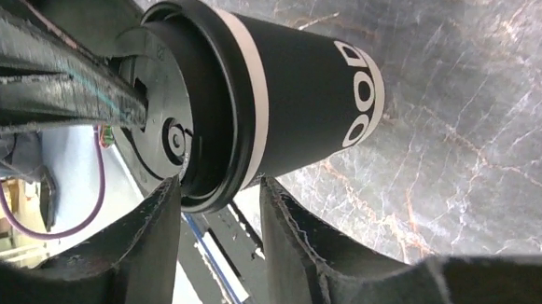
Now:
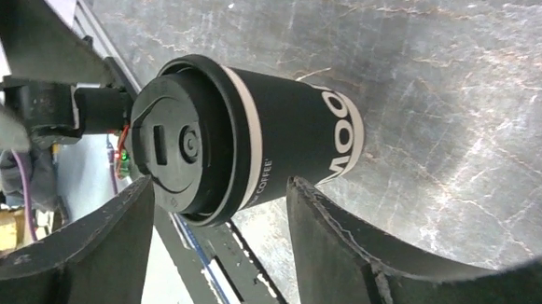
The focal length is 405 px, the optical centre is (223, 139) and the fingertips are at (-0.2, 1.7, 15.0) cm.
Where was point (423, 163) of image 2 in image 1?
[453, 124]
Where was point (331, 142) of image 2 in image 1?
[350, 99]
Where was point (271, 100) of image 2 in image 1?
[281, 57]
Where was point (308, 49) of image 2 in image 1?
out of view
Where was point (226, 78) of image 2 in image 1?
[225, 31]
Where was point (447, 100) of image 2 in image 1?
[486, 46]
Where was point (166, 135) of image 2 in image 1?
[149, 105]
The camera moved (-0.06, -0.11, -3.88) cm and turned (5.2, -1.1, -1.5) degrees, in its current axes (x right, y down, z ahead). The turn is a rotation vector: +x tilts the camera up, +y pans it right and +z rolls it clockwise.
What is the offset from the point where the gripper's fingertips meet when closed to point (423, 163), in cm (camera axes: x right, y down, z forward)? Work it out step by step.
In image 1: (453, 124)
Lens distortion: small
With the camera's turn undone = (453, 124) rotated by (-5.2, 1.1, 1.5) degrees = (464, 167)
Parallax in x = 464 - 423 = 41 px
Pixels from centre = 464 - 223 = 241 px
Depth = (focal length * move right - pixels from centre * move ahead) / parallax = (405 * (-0.06) - 241 * (-3.88)) / 41 = (-24.3 - (-935.08)) / 41 = 910.78 / 41 = 22.2 cm
Right of the camera = (x - centre x) * depth / focal length = (423 - 223) * 22.2 / 405 = 11.0 cm
Down from the camera = (y - centre y) * depth / focal length = (163 - 139) * 22.2 / 405 = 1.3 cm
Offset = (right, down, depth) - fingertips = (11.0, 1.3, 22.2) - (-0.2, 1.7, 15.0) = (11.2, -0.4, 7.2) cm
Would the fingertips close on that exact spot? no
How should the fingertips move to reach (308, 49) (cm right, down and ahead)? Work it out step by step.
In image 1: out of view, so can't triangulate
Depth by eye ~ 29.1 cm
Right of the camera = (x - centre x) * depth / focal length = (308 - 223) * 29.1 / 405 = 6.1 cm
Down from the camera = (y - centre y) * depth / focal length = (49 - 139) * 29.1 / 405 = -6.5 cm
Offset = (right, down, depth) - fingertips = (6.1, -6.5, 29.1) - (-0.2, 1.7, 15.0) = (6.3, -8.2, 14.1) cm
Would the fingertips close on that exact spot? no
